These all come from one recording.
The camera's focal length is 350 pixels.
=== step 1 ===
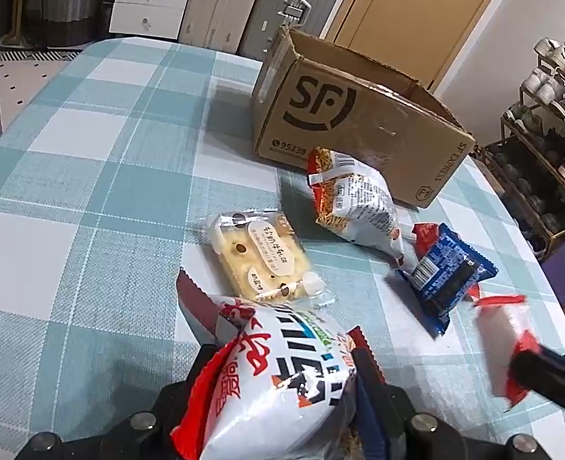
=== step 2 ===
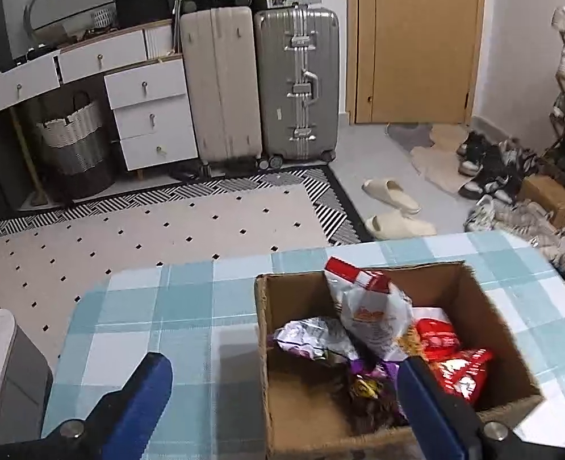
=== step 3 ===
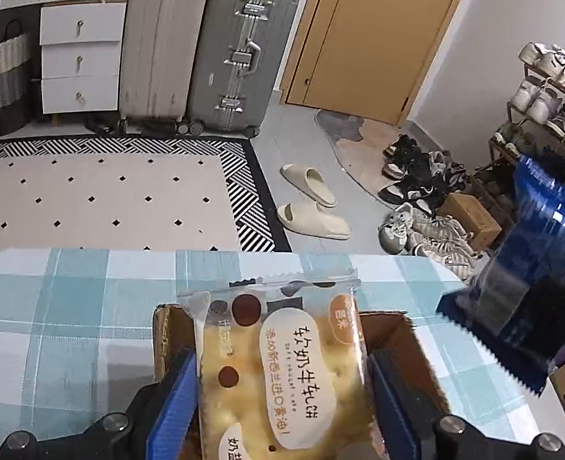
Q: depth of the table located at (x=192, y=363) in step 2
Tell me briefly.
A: About 0.359 m from the camera.
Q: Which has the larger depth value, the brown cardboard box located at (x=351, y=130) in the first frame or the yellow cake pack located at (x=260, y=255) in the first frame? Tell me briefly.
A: Farther: the brown cardboard box
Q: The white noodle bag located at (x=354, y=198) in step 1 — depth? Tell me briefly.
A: Its depth is about 0.277 m.
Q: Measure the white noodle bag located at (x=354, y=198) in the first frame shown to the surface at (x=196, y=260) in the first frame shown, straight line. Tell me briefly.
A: approx 0.134 m
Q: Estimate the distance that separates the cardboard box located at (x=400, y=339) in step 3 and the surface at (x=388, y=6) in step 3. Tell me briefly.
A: Just about 2.378 m.
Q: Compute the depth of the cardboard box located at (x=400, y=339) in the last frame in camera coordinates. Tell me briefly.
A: The cardboard box located at (x=400, y=339) in the last frame sits about 0.287 m away.
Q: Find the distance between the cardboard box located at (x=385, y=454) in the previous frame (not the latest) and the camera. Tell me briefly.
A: That's 0.198 m.
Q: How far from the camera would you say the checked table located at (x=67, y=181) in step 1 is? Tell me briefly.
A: Depth: 0.244 m.
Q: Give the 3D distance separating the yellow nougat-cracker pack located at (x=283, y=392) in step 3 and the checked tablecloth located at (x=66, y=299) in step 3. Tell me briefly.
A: Around 0.312 m.
